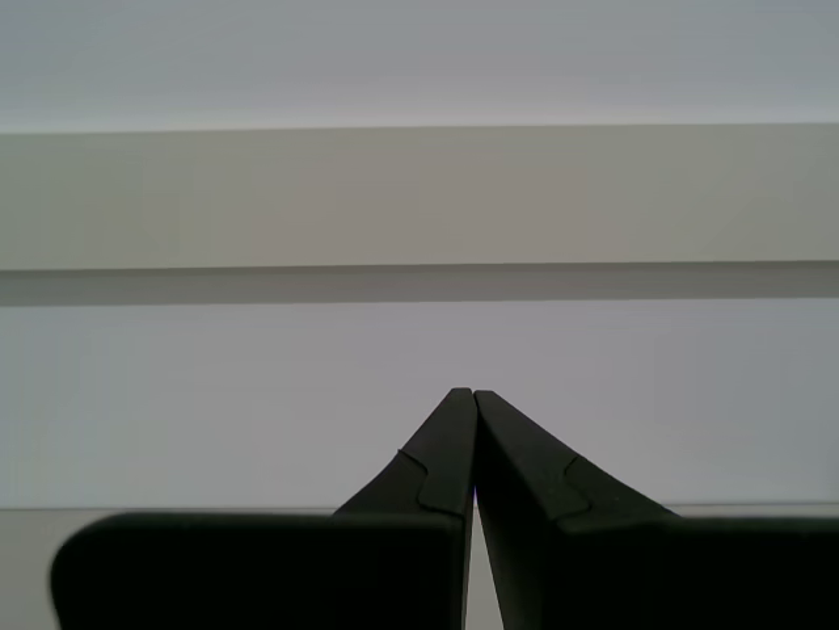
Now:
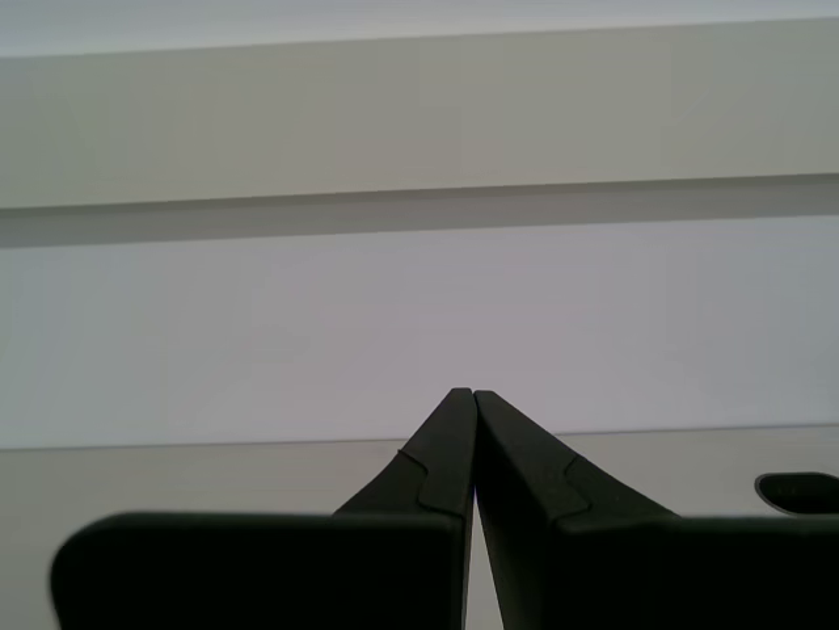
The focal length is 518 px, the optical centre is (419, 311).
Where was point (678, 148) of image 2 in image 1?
[689, 228]
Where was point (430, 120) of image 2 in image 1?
[436, 197]
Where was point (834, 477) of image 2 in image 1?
out of view
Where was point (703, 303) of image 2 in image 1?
[711, 375]
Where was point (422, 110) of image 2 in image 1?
[428, 188]
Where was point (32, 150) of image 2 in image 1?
[21, 221]
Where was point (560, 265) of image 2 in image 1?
[566, 337]
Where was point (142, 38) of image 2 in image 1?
[139, 109]
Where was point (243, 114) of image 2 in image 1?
[242, 189]
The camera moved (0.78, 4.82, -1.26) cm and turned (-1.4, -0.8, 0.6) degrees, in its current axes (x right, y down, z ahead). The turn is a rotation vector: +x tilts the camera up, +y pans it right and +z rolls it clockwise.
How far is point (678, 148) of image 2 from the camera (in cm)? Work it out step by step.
Same point in image 1: (689, 228)
Lens distortion: small
Corrected for the turn = (689, 228) rotated by (1.4, 0.8, -0.6) degrees = (698, 211)
Shift in y = 211 − 148 = 63 px
Pixels from centre = 211 − 311 = -100 px
Depth = (focal length × move down − pixels from centre × move ahead) / shift = (518 × 4.82 − (-100) × (-1.26)) / 63 = (2496.76 − 126) / 63 = 2370.76 / 63 = 37.6 cm
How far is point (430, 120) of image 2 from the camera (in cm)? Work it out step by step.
Same point in image 1: (436, 197)
Lens distortion: small
Corrected for the turn = (436, 197) rotated by (1.4, 0.8, -0.6) degrees = (442, 183)
Shift in y = 183 − 120 = 63 px
Pixels from centre = 183 − 311 = -128 px
Depth = (focal length × move down − pixels from centre × move ahead) / shift = (518 × 4.82 − (-128) × (-1.26)) / 63 = (2496.76 − 161.28) / 63 = 2335.48 / 63 = 37.1 cm
